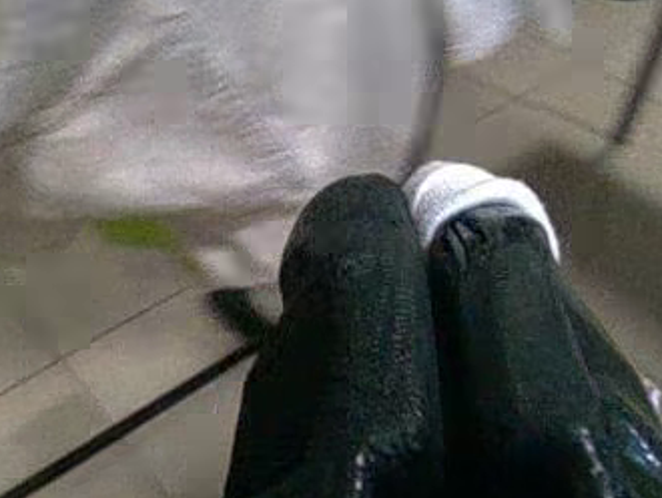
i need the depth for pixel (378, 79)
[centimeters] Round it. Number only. 59
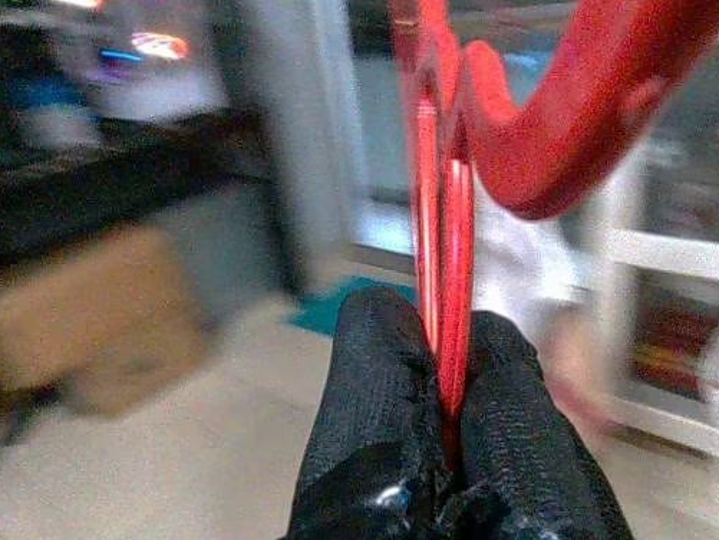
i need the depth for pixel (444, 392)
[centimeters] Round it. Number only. 7
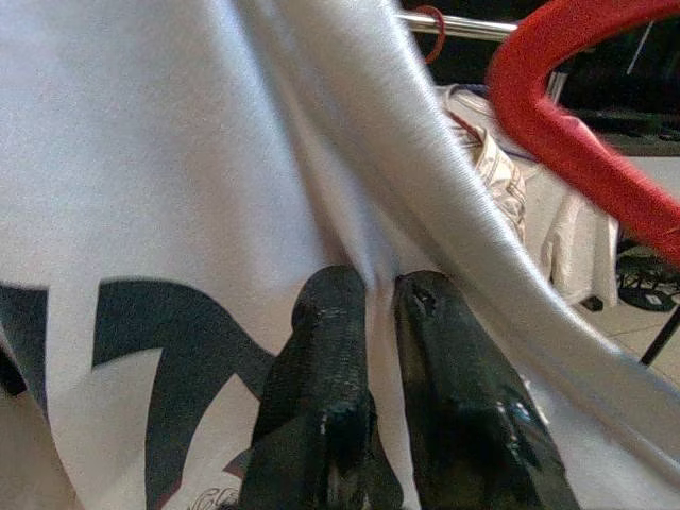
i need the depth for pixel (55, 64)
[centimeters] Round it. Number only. 8
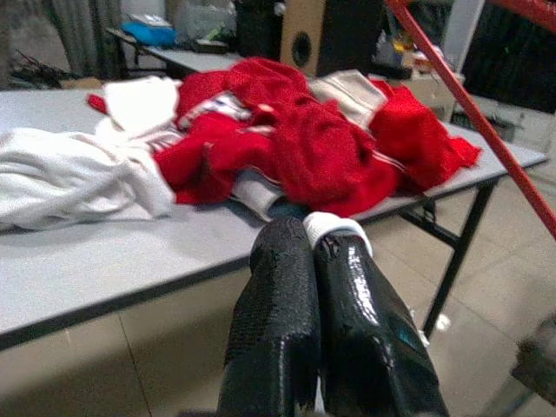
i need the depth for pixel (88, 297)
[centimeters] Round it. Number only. 26
